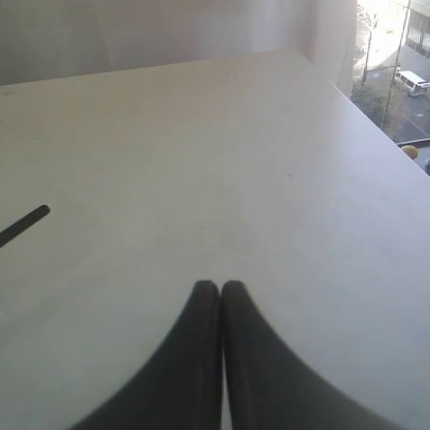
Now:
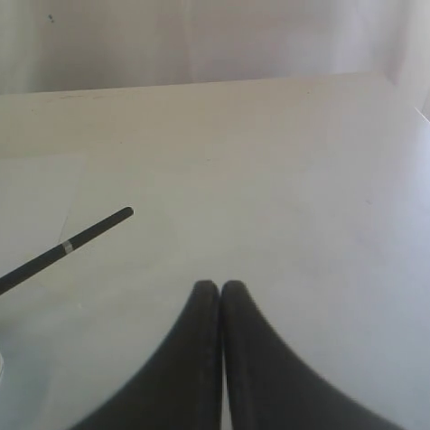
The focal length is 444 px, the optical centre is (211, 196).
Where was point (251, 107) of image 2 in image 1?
[172, 92]
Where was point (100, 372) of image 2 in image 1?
[25, 379]
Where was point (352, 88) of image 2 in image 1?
[270, 67]
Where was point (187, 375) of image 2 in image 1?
on the gripper
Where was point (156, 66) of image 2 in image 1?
[71, 56]
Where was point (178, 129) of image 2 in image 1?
[98, 120]
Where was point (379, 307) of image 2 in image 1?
[302, 275]
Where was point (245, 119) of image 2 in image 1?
[166, 105]
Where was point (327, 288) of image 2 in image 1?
[253, 263]
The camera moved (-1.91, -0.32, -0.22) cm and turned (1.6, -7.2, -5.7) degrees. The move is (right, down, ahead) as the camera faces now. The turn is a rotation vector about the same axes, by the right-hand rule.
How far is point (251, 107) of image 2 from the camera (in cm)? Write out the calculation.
Match in image 1: (172, 92)
Lens distortion: small
With the camera's turn undone = (172, 92) rotated by (-1.6, 7.2, 5.7) degrees = (238, 105)
Shift in x = 238 - 251 = -13 px
Pixels from centre = 238 - 211 = 27 px
Depth = (focal length * move right - pixels from centre * move ahead) / shift = (444 * (-1.91) - 27 * (-0.22)) / (-13) = (-848.04 - (-5.94)) / (-13) = -842.1 / (-13) = 64.8 cm
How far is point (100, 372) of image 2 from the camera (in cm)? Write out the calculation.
Match in image 1: (25, 379)
Lens distortion: small
With the camera's turn undone = (25, 379) rotated by (-1.6, 7.2, 5.7) degrees = (69, 369)
Shift in x = 69 - 100 = -31 px
Pixels from centre = 69 - 211 = -142 px
Depth = (focal length * move right - pixels from centre * move ahead) / shift = (444 * (-1.91) - (-142) * (-0.22)) / (-31) = (-848.04 - 31.24) / (-31) = -879.28 / (-31) = 28.4 cm
